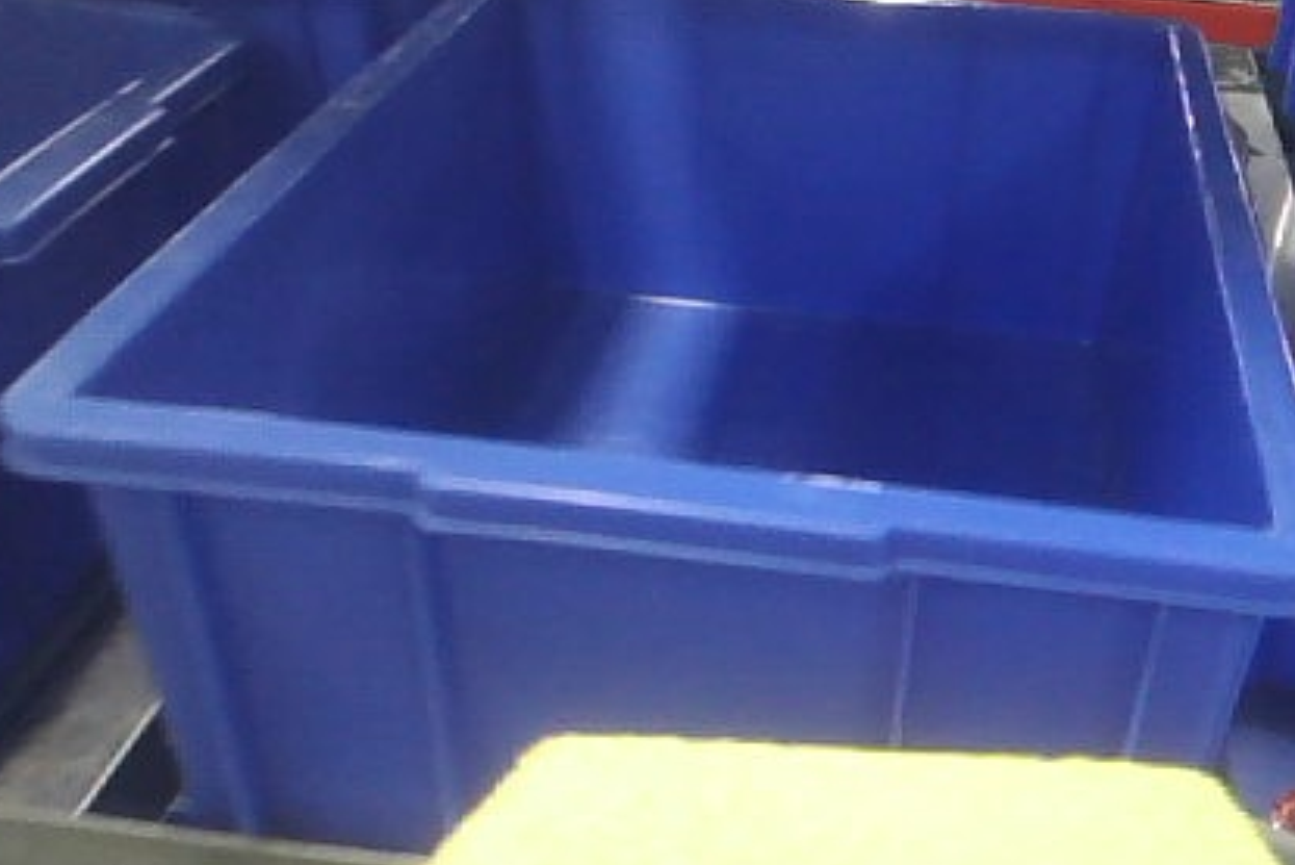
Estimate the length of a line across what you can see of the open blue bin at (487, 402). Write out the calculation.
Actual span ≈ 39.2 cm
Edge pixels: (1, 452), (1280, 323)
Span in the image = √((1280 − 1)² + (452 − 323)²) = 1285 px
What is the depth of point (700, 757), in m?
0.104
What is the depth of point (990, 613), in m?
0.423
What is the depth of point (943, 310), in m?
0.866
